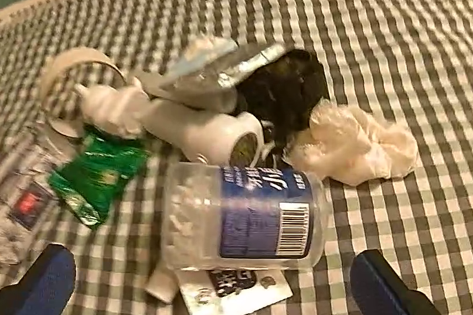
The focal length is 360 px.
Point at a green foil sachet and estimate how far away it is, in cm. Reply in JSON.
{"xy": [97, 180], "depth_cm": 27.4}
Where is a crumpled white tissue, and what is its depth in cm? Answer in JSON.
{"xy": [355, 142], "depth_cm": 21.8}
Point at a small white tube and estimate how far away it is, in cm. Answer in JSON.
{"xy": [163, 283], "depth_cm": 22.6}
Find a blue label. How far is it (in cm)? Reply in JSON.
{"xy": [244, 221], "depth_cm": 17.9}
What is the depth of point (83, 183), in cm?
27.8
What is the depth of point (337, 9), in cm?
35.5
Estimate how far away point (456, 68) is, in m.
0.272
